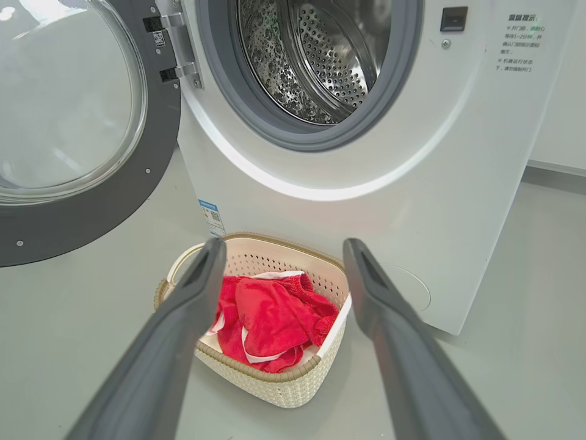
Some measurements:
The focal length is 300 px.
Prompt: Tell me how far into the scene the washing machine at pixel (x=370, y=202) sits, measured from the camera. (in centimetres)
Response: 44.8 centimetres

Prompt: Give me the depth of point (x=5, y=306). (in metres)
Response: 0.659 metres

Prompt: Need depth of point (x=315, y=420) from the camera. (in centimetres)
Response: 42.6 centimetres

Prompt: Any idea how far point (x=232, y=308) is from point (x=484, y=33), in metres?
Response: 0.499 metres

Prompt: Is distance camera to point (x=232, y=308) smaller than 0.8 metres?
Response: Yep

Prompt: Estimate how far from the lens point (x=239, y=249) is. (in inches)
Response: 23.0 inches

